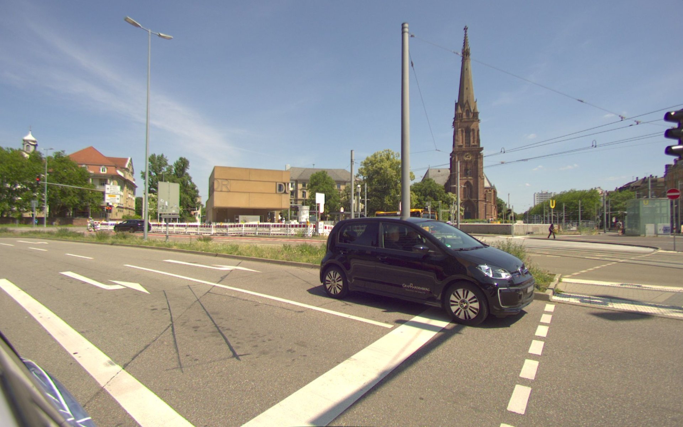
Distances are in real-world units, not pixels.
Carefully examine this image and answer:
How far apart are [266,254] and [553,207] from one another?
1766 inches

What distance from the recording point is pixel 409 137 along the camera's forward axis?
10.6 metres

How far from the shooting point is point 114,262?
12.4 meters

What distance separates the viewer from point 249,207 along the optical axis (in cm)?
4296

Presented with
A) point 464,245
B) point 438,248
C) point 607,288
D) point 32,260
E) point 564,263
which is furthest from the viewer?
point 32,260

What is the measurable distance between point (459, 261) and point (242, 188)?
131ft

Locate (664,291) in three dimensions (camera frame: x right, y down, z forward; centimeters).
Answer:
(682, 159, 737)

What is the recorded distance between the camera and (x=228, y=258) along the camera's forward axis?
41.6 ft

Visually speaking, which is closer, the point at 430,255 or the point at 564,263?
the point at 430,255

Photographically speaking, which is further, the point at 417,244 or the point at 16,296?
the point at 16,296

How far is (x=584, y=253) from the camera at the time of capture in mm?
17163

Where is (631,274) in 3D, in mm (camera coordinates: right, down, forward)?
(8592, 1746, 10311)

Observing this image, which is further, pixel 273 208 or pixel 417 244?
pixel 273 208

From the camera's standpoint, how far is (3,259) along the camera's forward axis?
45.6ft

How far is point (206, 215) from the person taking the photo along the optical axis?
57825 millimetres

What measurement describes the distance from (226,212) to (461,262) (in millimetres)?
43536

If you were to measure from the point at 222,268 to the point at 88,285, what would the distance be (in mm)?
3468

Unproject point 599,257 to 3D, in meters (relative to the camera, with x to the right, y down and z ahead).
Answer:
(11.48, 1.90, 15.49)

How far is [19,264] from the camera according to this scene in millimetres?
12441

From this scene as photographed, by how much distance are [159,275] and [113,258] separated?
6.03 meters

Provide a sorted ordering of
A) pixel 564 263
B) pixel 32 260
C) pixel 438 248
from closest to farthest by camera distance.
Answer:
pixel 438 248 < pixel 564 263 < pixel 32 260

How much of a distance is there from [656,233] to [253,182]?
45.6m

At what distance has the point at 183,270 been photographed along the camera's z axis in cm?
1012
